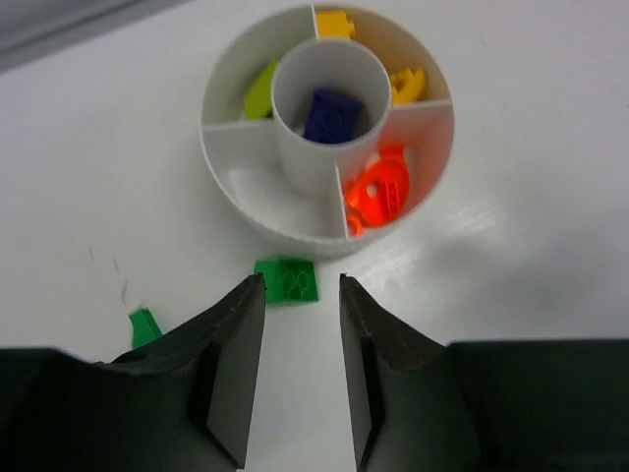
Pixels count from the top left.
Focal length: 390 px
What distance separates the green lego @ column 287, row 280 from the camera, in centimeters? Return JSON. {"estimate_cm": 25.9}
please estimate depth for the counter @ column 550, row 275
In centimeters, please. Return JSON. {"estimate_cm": 30.2}
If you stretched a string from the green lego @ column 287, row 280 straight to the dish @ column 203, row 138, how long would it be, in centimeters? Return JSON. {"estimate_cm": 10.5}
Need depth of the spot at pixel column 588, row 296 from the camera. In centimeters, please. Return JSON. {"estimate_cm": 30.0}
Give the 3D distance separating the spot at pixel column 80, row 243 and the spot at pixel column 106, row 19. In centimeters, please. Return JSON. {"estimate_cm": 20.3}
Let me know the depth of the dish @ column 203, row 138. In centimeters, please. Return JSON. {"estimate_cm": 22.0}
